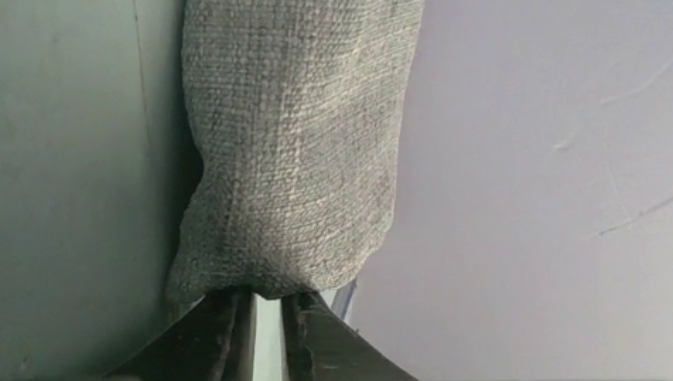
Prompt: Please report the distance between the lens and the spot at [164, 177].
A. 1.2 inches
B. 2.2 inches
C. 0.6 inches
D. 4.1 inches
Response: D

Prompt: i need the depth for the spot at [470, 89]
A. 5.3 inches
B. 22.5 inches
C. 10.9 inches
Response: B

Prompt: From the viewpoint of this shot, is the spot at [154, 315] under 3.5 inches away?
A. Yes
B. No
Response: B

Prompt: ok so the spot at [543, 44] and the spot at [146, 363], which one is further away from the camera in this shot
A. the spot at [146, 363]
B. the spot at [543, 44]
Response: B

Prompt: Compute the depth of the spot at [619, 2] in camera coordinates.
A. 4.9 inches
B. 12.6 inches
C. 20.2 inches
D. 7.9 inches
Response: C

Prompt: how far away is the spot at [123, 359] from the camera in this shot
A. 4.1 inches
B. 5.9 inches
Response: A

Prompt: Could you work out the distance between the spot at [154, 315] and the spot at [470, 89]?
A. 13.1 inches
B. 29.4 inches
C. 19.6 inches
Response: C

